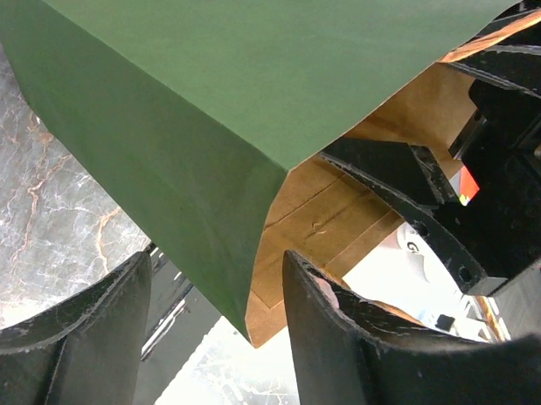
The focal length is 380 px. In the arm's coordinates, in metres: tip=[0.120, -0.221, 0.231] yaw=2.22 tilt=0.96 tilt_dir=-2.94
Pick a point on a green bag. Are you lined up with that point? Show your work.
Green bag: at (194, 93)
Where the gripper would land, going straight down: (215, 257)
Error right in the picture: about -0.029 m
Error up in the picture: about 0.052 m
Picture right, in the arm's axes = (cos(yaw), sin(yaw)) = (cos(2.22), sin(2.22)) = (-0.605, 0.797)
Picture up, in the arm's axes = (-sin(yaw), cos(yaw)) = (-0.797, -0.605)
Move = error right * picture right + error up * picture up = -0.029 * (-0.605, 0.797) + 0.052 * (-0.797, -0.605) = (-0.024, -0.055) m
New position = tip + move = (0.120, -0.221) + (-0.024, -0.055) = (0.096, -0.276) m
Distance to move = sqrt((-0.024)^2 + (-0.055)^2) = 0.060 m
Lined up (within 0.02 m)? 0.060 >= 0.02, so no
